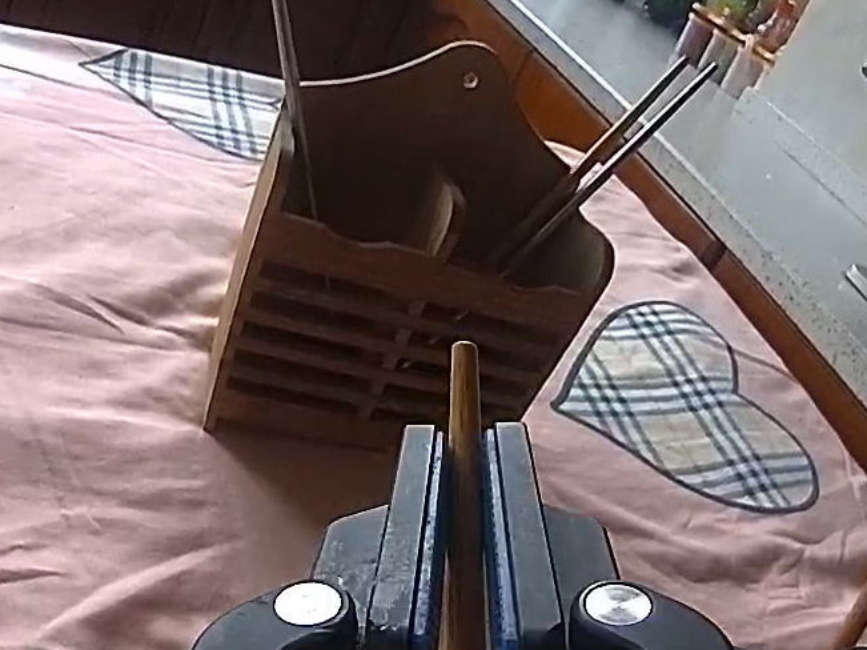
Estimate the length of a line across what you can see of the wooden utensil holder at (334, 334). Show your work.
Real size ≈ 17.1 cm
Edge pixels: (399, 430), (438, 50)
Size in the image = √((438 - 399)² + (430 - 50)²) = 382 px
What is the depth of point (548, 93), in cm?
106.2
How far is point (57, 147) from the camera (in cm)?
47.6
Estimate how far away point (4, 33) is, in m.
0.574
